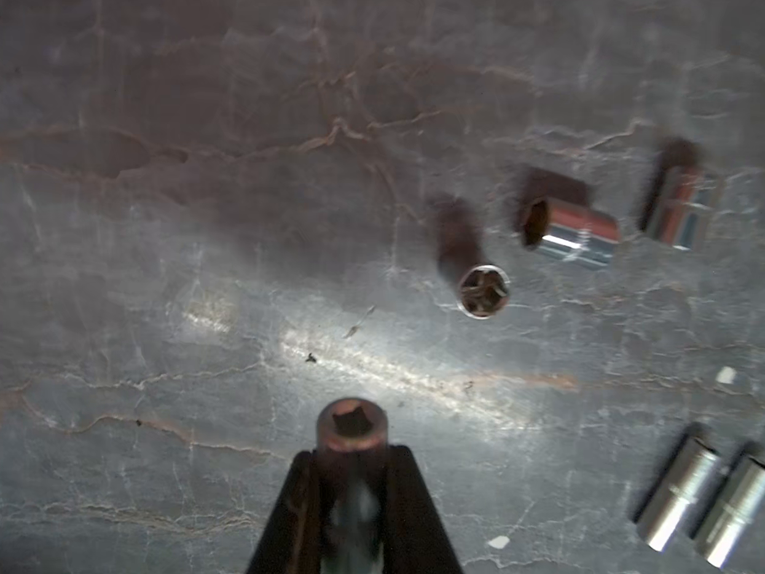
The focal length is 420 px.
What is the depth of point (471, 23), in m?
0.141
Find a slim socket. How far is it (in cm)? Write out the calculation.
Position in the image: (678, 489)
Opposite edges: (646, 542), (705, 445)
Size in the image = √((705 − 646)² + (542 − 445)²) = 114 px
Physical size ≈ 4.7 cm
Depth = focal length × physical size ÷ size in the image = 420 × 4.7 ÷ 114 = 17.3 cm
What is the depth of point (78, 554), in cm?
18.1
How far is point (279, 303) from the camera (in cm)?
15.9
